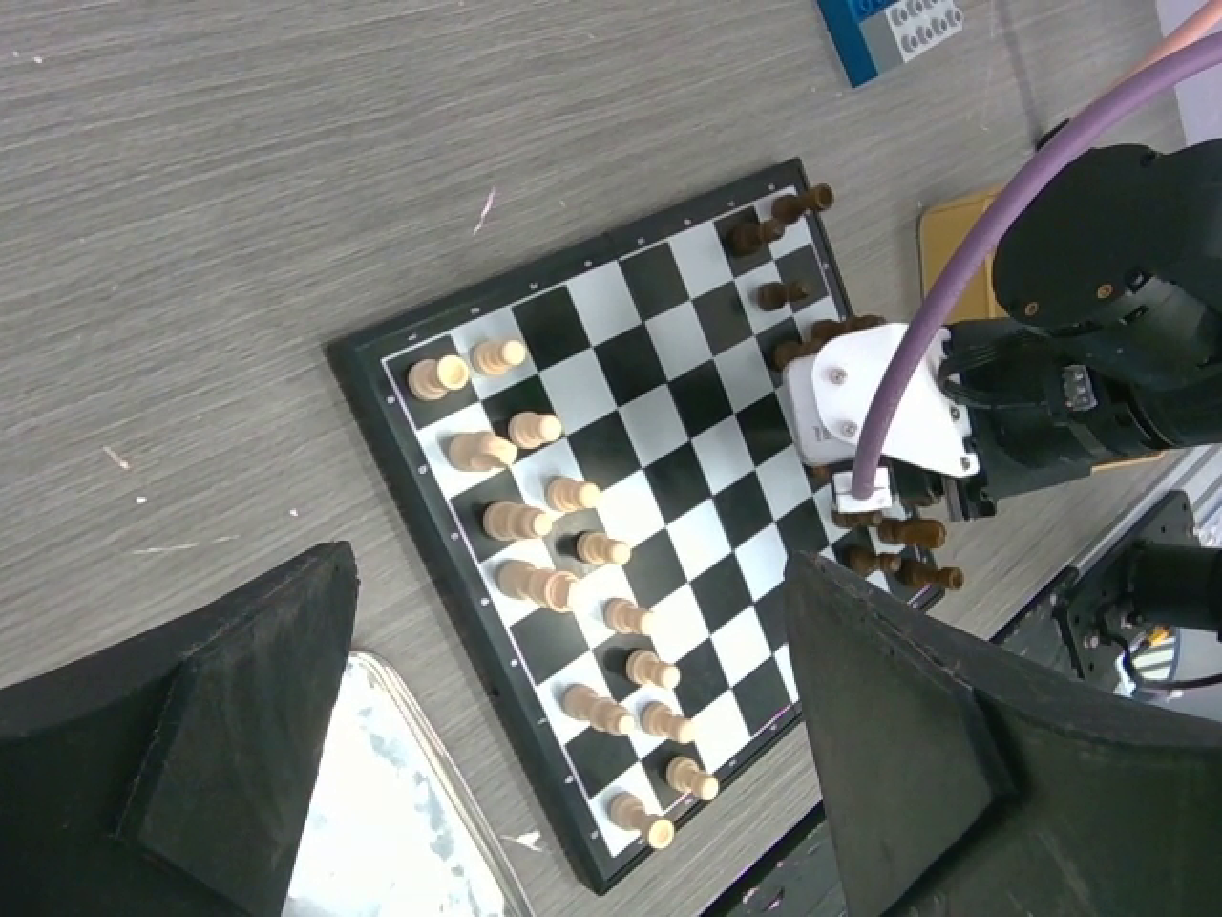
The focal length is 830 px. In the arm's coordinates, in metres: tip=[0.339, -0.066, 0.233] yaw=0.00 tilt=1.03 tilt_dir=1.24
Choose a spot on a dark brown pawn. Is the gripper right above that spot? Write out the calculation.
Dark brown pawn: pixel (751, 237)
Where the gripper would land: (317, 535)
Gap right in the picture ≈ 0.209 m
Gap up in the picture ≈ 0.152 m
Picture right, in the arm's axes = (cos(yaw), sin(yaw)) = (cos(0.00), sin(0.00)) = (1.000, 0.000)
Picture up, in the arm's axes = (-sin(yaw), cos(yaw)) = (0.000, 1.000)
Move = gap right × picture right + gap up × picture up = 0.209 × (1.000, 0.000) + 0.152 × (0.000, 1.000) = (0.209, 0.152) m
New position = tip + move = (0.339, -0.066) + (0.209, 0.152) = (0.548, 0.086) m
Length of the move = √(0.209² + 0.152²) = 0.258 m
Lined up (within 0.02 m)? 0.258 ≥ 0.02, so no
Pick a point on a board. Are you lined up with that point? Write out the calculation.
Board: pixel (632, 316)
Where the gripper would land: (317, 535)
Gap right in the picture ≈ 0.143 m
Gap up in the picture ≈ 0.105 m
Picture right, in the arm's axes = (cos(yaw), sin(yaw)) = (cos(0.00), sin(0.00)) = (1.000, 0.000)
Picture up, in the arm's axes = (-sin(yaw), cos(yaw)) = (0.000, 1.000)
Move = gap right × picture right + gap up × picture up = 0.143 × (1.000, 0.000) + 0.105 × (0.000, 1.000) = (0.143, 0.105) m
New position = tip + move = (0.339, -0.066) + (0.143, 0.105) = (0.482, 0.039) m
Length of the move = √(0.143² + 0.105²) = 0.177 m
Lined up (within 0.02 m)? 0.177 ≥ 0.02, so no
